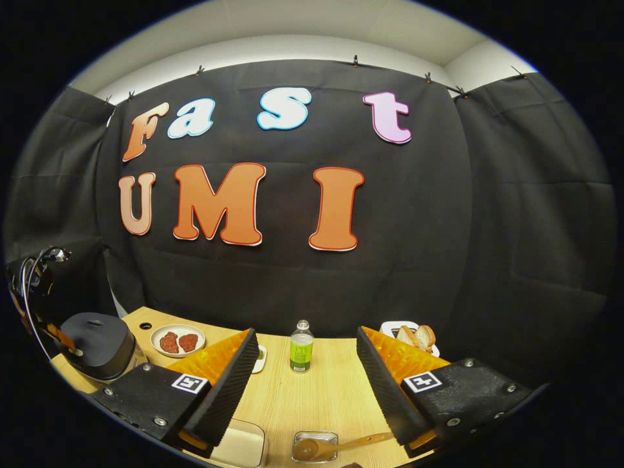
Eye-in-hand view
[request] i need the depth for the surface at <236, 255>
A rough figure will do.
[reply] It's about 71 centimetres away.
[request] Estimate how far from the lens the surface at <439, 263> is. A rough figure will do.
[reply] It's about 73 centimetres away.
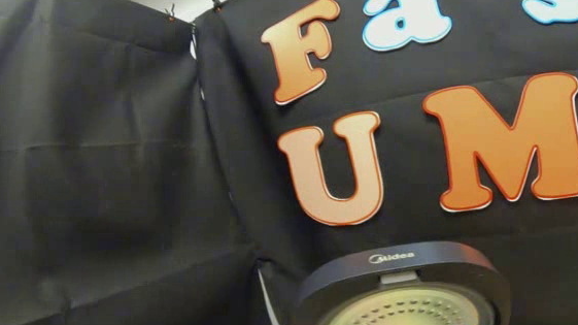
[request] i need the depth for the surface at <144, 292>
A rough figure will do.
[reply] It's about 68 centimetres away.
[request] Estimate how far from the lens the surface at <570, 194> is. A rough figure will do.
[reply] It's about 49 centimetres away.
